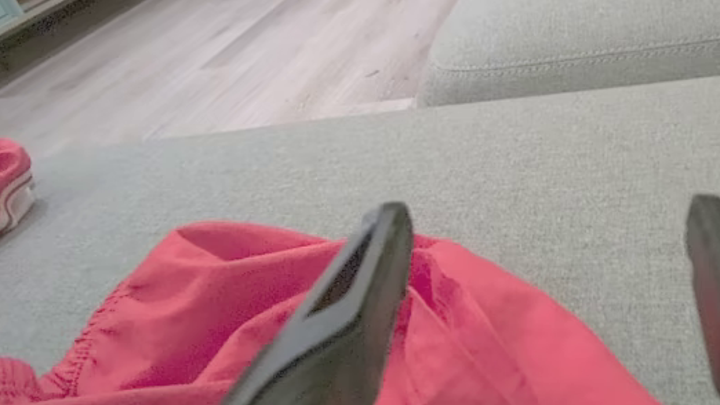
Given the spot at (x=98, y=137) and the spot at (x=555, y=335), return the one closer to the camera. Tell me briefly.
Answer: The spot at (x=555, y=335), by the look of it.
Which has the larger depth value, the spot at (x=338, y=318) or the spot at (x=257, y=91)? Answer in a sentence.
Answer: The farther one is the spot at (x=257, y=91).
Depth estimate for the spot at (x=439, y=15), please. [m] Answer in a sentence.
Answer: The camera is 1.80 m from the spot at (x=439, y=15).
